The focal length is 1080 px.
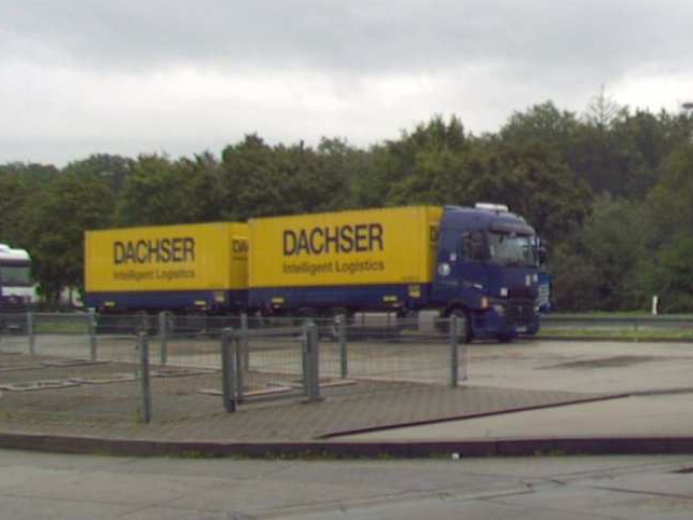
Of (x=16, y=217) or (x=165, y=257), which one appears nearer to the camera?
(x=165, y=257)

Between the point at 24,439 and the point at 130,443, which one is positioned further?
the point at 24,439

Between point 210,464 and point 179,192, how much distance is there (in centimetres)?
5743

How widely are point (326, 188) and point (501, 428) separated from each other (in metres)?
50.9

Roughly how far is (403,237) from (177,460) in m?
22.5

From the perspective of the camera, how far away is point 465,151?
188 feet

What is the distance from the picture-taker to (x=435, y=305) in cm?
3203

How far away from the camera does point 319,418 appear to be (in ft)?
38.4

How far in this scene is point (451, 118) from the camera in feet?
189

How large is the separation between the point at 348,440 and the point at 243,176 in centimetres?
5381

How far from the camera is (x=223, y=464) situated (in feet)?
32.6

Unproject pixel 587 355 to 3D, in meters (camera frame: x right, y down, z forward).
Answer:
(5.70, 2.22, 25.03)

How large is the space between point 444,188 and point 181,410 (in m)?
41.3

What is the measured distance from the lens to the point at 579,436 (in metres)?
9.54

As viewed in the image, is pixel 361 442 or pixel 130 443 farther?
pixel 130 443

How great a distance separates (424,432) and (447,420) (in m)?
0.66

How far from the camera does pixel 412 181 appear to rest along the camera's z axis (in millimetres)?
53637

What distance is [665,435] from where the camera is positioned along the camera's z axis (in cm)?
942

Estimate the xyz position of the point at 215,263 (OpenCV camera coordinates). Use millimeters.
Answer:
(-4376, 120, 38095)

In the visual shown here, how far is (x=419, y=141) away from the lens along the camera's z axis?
5766 cm

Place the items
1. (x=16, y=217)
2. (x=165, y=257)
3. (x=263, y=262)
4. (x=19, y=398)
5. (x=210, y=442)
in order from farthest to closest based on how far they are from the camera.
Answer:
(x=16, y=217)
(x=165, y=257)
(x=263, y=262)
(x=19, y=398)
(x=210, y=442)

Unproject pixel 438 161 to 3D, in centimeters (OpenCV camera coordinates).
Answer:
(482, -500, 5639)

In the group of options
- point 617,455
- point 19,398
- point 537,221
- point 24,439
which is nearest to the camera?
point 617,455
